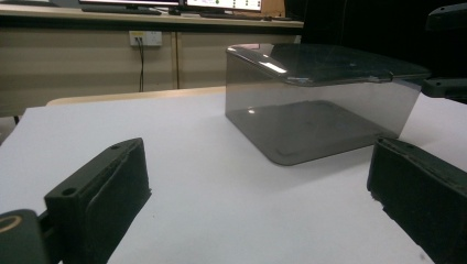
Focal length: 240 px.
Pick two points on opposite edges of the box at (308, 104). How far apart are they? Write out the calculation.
Physical size ≈ 25.3 cm
Edges: (226, 104), (413, 104)
Size in the image = 413 − 226 = 187 px
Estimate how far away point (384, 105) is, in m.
0.29
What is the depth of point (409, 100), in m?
0.31
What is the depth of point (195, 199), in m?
0.22
